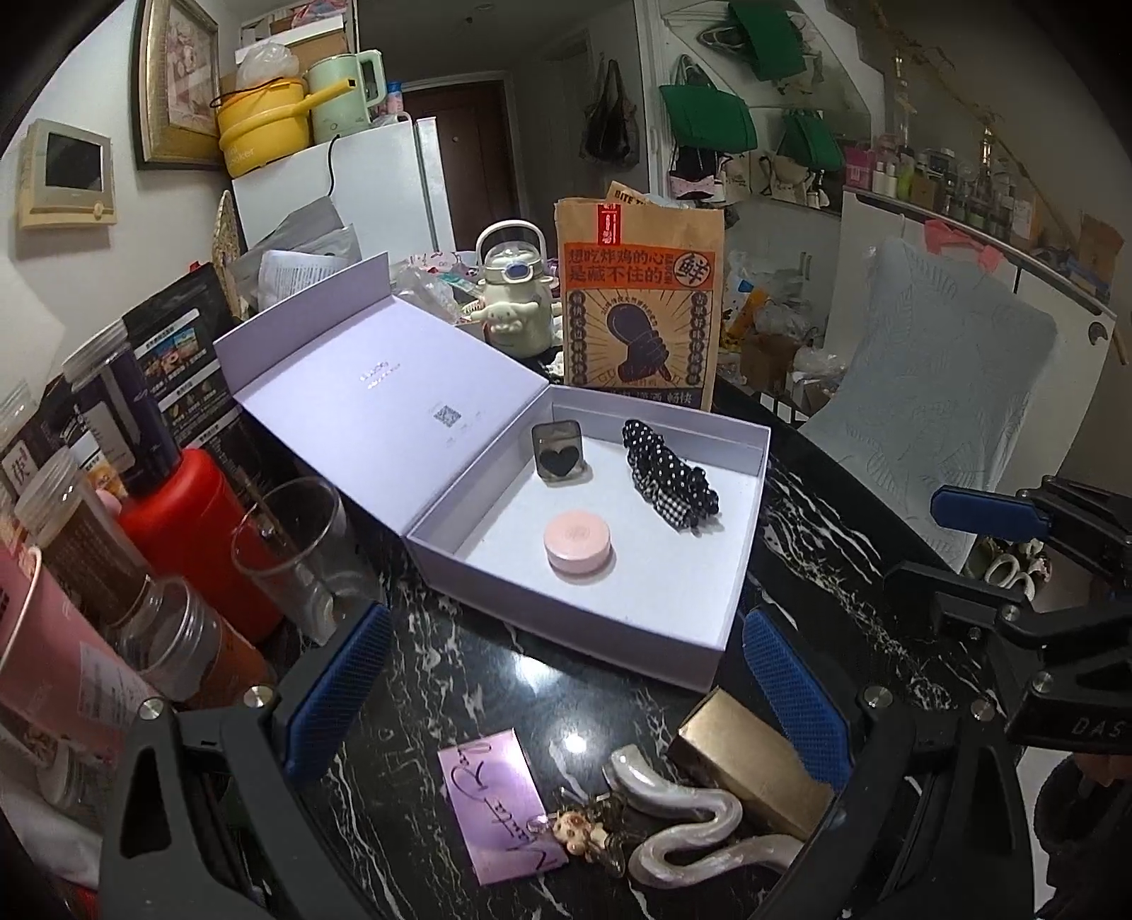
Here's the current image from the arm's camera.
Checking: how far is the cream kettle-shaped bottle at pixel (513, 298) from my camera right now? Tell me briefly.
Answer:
It's 53.5 centimeters away.
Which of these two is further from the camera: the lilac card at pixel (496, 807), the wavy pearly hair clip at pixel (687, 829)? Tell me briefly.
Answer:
The lilac card is further.
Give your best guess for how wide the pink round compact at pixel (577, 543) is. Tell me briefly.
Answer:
4.9 centimeters wide.
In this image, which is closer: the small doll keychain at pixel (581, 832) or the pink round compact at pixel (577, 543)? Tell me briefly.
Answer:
The small doll keychain is nearer.
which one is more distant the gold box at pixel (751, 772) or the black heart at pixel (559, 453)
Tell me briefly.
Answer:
That's the black heart.
